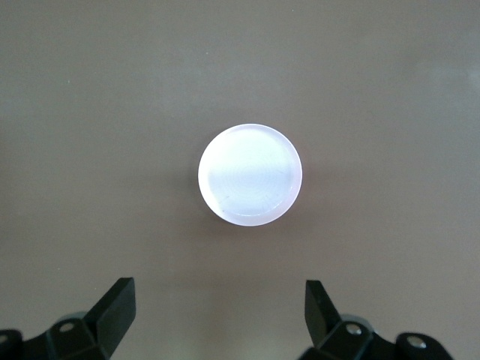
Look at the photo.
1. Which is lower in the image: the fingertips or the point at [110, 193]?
In the image, the fingertips appear lower than the point at [110, 193].
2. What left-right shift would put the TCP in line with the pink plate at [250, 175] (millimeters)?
Roughly 30 millimeters to the right.
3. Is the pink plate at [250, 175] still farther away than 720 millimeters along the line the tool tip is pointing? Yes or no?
No.
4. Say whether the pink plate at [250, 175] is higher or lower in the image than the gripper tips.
In the image, the pink plate at [250, 175] appears higher than the gripper tips.
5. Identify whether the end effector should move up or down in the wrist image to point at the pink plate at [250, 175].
The gripper should go up.
